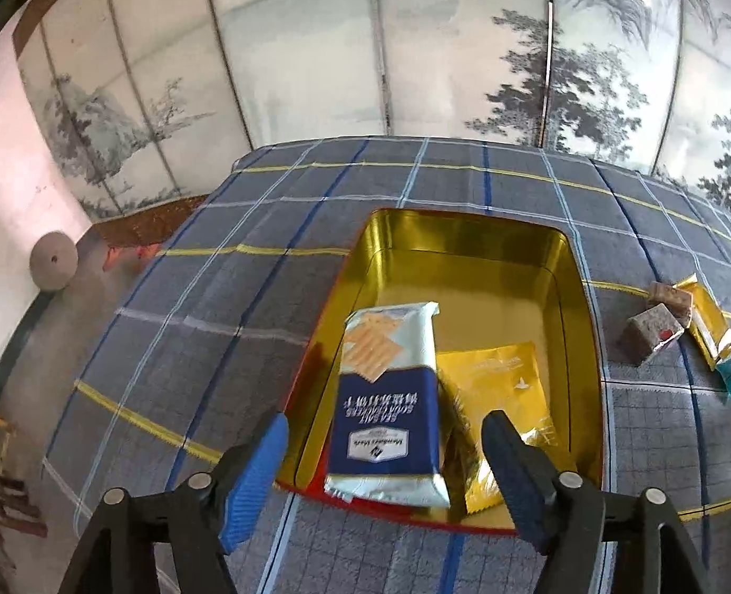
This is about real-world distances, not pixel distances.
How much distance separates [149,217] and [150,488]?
167.0 centimetres

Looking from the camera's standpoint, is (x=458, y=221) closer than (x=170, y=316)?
Yes

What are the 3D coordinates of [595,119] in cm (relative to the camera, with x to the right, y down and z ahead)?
(68.9, -57.6, 70.6)

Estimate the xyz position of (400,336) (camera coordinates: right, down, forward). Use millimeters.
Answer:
(20, 23, 184)

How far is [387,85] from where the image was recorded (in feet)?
2.786

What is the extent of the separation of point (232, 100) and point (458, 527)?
1231 millimetres

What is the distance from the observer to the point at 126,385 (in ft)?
0.816

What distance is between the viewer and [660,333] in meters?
0.179

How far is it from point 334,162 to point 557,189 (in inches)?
13.30

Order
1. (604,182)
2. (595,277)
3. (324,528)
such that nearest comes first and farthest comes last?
(324,528)
(595,277)
(604,182)

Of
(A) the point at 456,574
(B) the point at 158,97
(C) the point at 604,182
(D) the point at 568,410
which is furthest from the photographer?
(B) the point at 158,97

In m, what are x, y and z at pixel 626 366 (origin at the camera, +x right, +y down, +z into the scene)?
(0.207, 0.050, 0.192)

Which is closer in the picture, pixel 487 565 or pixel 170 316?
pixel 487 565

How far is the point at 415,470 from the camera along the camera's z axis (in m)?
0.129

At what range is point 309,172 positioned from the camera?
1.564 feet

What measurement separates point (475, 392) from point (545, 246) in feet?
0.546

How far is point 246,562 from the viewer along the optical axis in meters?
0.141

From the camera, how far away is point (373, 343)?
186mm

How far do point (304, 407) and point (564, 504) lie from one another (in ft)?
0.514

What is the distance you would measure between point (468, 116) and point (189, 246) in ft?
2.836

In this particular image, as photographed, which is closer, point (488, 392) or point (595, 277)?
point (488, 392)

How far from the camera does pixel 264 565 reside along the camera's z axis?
0.459 ft

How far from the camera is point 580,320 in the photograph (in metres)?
0.189
